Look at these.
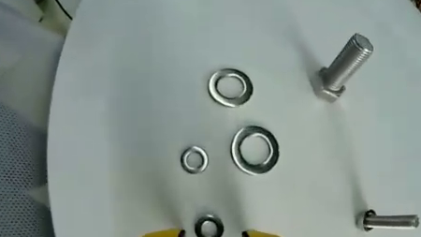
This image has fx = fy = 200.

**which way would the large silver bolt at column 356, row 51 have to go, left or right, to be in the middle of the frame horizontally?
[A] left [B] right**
[A]

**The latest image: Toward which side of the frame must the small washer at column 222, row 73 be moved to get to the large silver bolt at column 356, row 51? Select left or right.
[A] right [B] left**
[A]

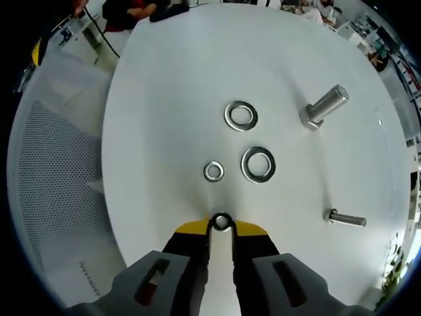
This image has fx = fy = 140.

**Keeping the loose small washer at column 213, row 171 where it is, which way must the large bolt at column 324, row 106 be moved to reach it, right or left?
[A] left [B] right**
[A]

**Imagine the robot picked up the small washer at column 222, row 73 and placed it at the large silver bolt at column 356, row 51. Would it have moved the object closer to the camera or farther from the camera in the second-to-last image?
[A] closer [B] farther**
[A]

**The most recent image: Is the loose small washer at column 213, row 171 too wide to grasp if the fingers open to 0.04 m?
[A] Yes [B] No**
[B]

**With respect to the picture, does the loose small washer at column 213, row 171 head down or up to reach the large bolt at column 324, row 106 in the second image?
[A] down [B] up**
[B]

